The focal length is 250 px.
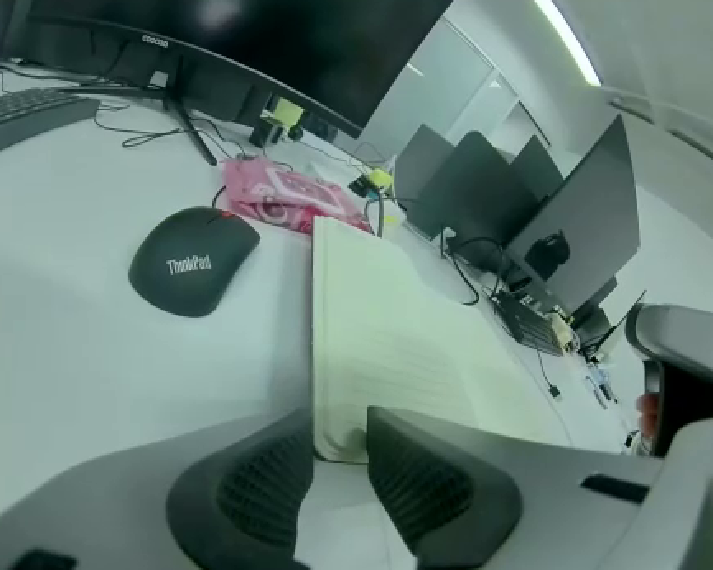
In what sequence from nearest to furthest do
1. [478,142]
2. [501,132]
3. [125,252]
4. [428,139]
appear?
[125,252]
[478,142]
[428,139]
[501,132]

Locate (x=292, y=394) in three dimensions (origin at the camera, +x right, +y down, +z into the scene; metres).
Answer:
(-0.034, 0.059, 0.124)

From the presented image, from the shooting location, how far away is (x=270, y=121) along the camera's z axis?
403mm

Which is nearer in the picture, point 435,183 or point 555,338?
point 435,183

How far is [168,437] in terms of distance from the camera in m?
0.074

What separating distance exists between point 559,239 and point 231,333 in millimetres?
663

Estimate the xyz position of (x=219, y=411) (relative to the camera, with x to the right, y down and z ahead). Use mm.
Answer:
(-60, 57, 95)

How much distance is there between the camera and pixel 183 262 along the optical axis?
0.367 ft

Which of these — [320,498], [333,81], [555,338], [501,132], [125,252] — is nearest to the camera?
[320,498]

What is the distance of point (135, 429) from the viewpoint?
6.8cm

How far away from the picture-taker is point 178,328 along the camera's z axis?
0.109 metres

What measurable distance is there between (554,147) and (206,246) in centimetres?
477.5

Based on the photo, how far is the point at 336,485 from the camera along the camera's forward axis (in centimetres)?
10.0

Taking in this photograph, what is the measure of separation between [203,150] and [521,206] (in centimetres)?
68.0

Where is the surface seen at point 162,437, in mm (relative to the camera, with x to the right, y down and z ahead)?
(-75, 60, 72)

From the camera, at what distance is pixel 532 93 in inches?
99.35

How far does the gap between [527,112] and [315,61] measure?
13.270 ft

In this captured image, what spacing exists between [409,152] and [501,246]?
0.378 meters

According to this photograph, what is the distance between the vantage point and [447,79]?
2.380 m

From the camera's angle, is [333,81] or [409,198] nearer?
[333,81]

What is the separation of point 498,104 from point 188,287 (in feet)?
12.912

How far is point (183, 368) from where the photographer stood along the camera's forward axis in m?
0.098

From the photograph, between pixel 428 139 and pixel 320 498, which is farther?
pixel 428 139
